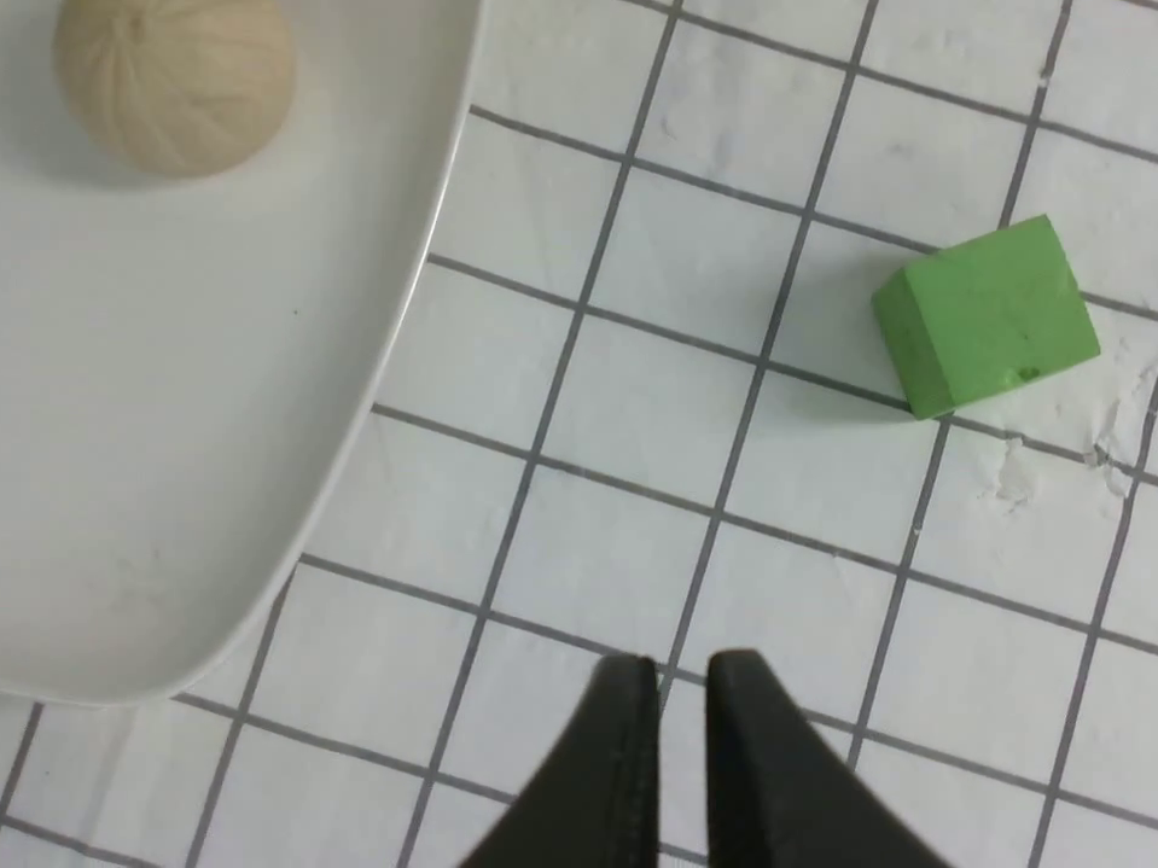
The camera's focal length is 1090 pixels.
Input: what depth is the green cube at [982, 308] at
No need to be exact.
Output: The green cube at [982, 308] sits about 25 cm away.
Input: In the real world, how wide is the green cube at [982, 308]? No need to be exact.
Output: 5 cm wide.
